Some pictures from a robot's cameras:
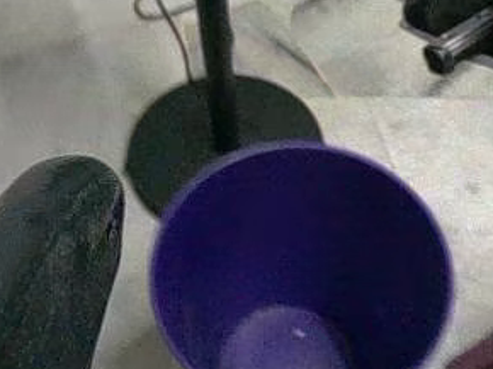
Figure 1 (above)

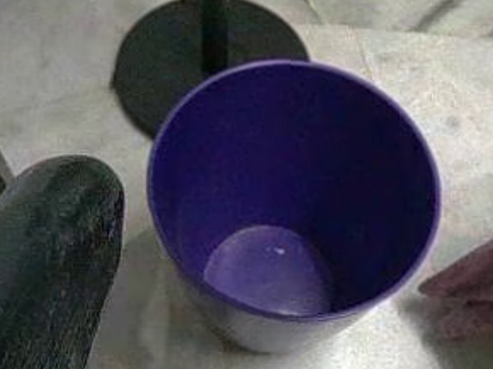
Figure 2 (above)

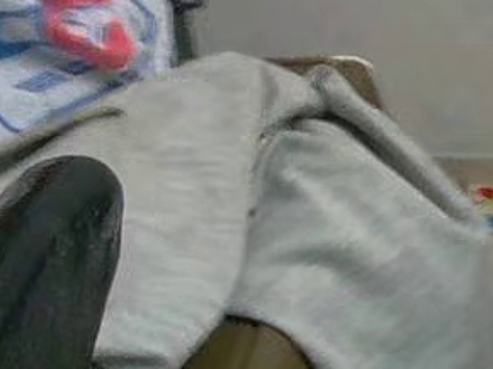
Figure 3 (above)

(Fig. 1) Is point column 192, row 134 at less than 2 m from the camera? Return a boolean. True
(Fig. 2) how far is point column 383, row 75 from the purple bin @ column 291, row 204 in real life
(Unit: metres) 0.294 m
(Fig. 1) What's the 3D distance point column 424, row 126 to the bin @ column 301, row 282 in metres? 0.343 m
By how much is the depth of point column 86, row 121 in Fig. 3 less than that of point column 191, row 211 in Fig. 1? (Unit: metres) 0.388 m
